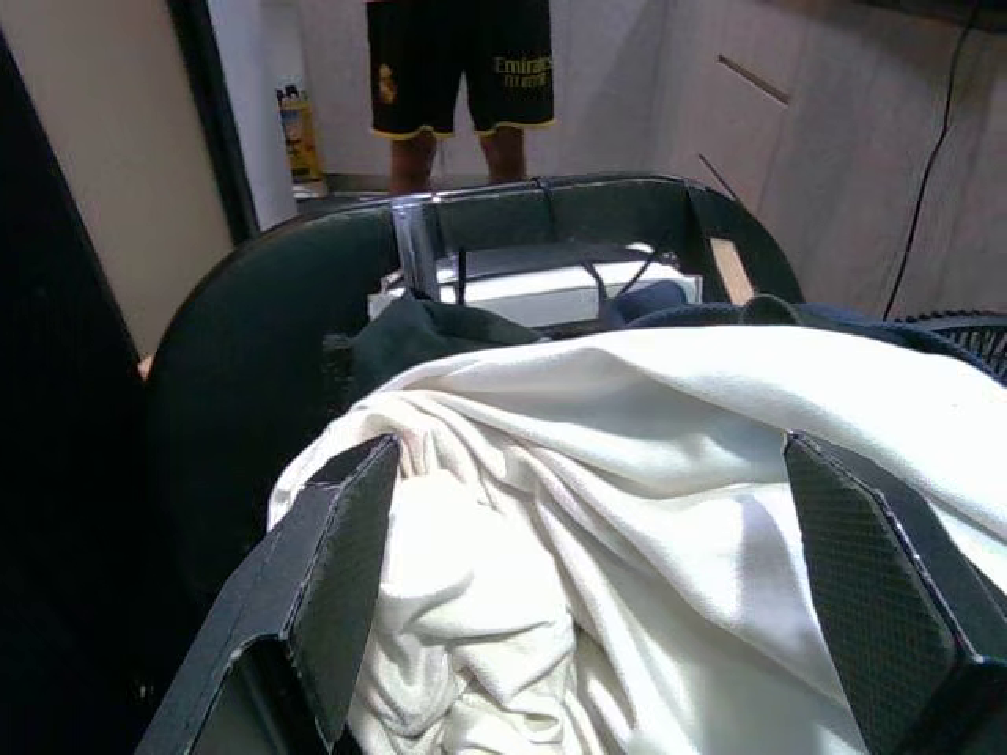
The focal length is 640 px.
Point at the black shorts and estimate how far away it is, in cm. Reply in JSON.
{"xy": [403, 69], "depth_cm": 101.3}
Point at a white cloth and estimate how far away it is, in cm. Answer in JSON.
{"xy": [595, 581], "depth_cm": 12.7}
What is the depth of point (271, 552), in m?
0.08
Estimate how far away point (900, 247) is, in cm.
80.3
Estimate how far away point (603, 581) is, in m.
0.13
